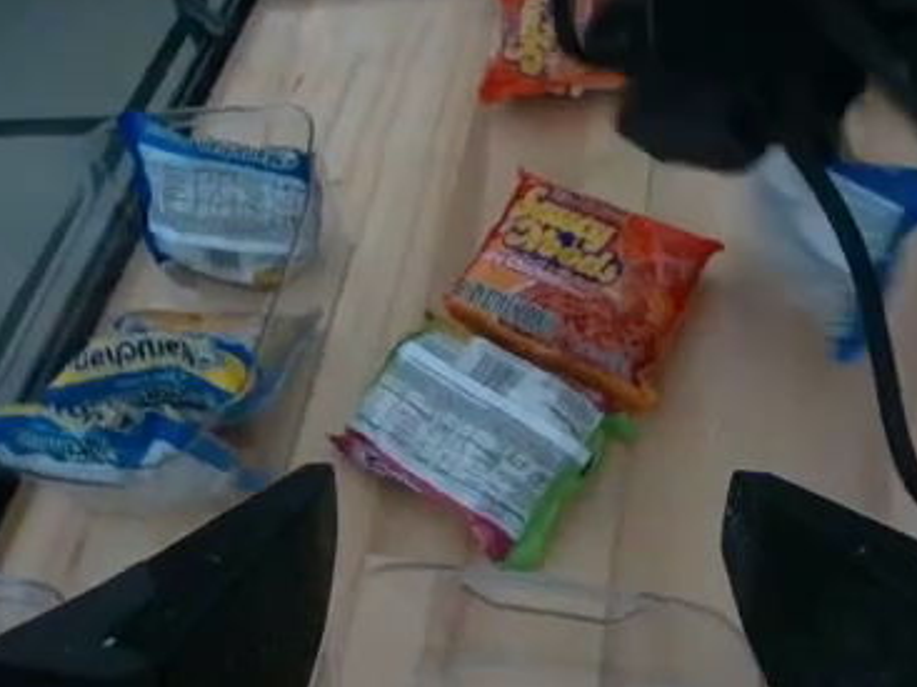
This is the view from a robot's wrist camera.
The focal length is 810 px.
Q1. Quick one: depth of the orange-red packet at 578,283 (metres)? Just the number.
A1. 0.483

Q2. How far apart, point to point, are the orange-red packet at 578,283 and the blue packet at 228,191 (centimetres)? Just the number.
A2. 24.4

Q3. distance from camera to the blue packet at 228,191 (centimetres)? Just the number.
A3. 54.2

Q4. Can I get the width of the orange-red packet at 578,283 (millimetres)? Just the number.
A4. 129

